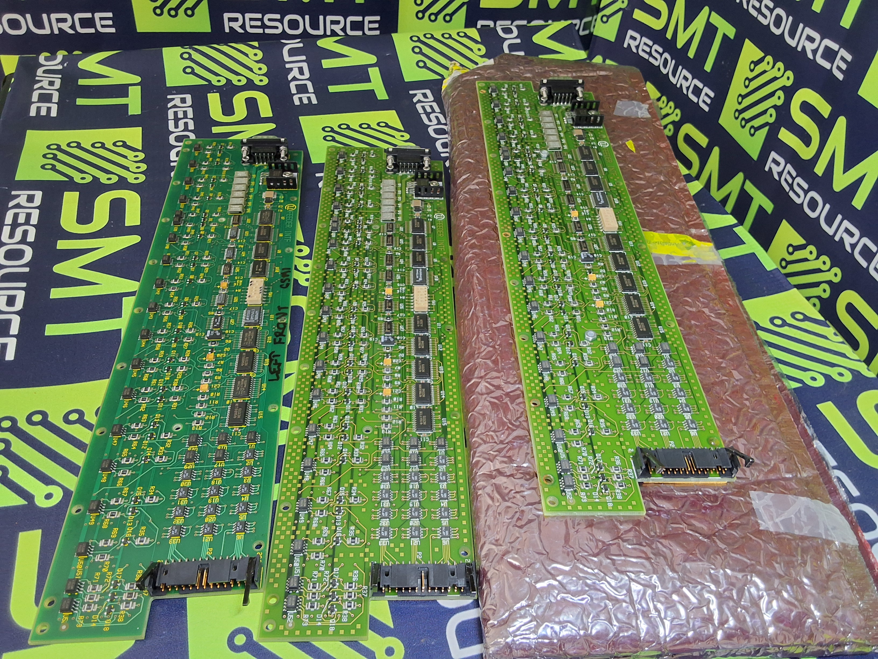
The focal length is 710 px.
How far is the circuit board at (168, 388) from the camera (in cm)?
37.6
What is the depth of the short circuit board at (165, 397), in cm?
37.6
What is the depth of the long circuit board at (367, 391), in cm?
38.1
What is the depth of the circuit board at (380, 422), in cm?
38.1
